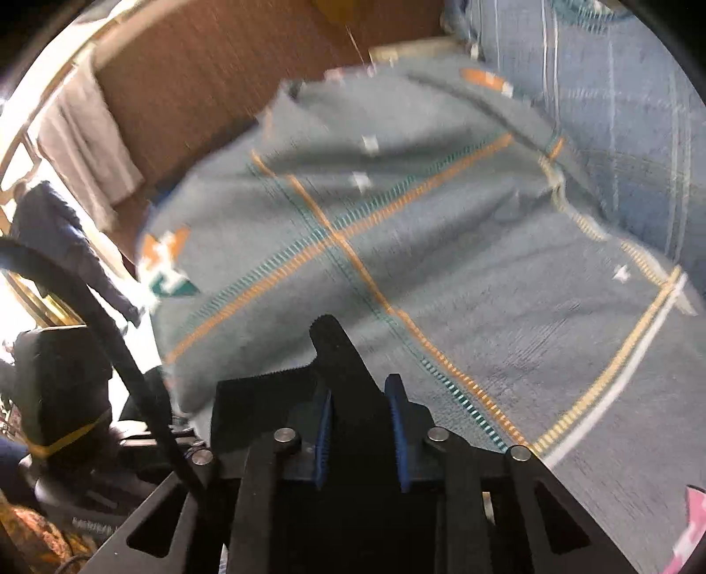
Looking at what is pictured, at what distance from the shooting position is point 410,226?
7.08 inches

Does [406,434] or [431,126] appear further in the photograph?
[431,126]

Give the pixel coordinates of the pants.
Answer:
[340, 353]

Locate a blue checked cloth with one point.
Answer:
(618,111)

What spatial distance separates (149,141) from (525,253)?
589 mm

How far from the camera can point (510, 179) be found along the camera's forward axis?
0.176 m

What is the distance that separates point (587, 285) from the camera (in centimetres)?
12.4

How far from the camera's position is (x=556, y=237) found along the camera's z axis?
15.0cm

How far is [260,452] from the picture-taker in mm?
64

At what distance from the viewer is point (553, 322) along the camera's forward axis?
128 mm

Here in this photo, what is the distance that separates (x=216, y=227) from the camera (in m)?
0.197

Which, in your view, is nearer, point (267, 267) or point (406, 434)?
point (406, 434)

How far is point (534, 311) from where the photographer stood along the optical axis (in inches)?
5.33

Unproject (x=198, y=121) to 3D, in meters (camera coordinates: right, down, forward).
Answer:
(-0.278, -0.337, 0.341)

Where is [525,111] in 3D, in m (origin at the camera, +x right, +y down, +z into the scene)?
(0.162, -0.188, 0.166)

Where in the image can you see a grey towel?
(88, 141)

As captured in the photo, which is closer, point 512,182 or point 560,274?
point 560,274

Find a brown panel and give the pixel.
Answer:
(199, 80)

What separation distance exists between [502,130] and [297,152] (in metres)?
0.183

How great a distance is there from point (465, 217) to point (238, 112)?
441 millimetres

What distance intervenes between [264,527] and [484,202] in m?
0.218
